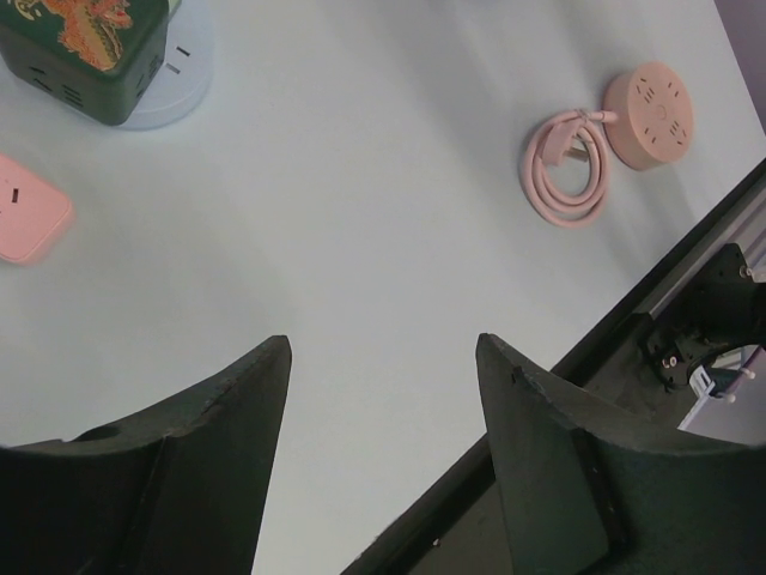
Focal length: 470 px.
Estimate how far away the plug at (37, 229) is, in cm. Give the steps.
Real size ≈ 4.5 cm
Endpoints: (37, 175), (37, 261)
Size in pixels = 261 - 175 = 86 px
Depth = focal length * real size / size in pixels = 470 * 4.5 / 86 = 24.6 cm
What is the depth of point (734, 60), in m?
0.576
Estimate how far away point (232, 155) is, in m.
0.309
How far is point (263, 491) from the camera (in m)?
0.121
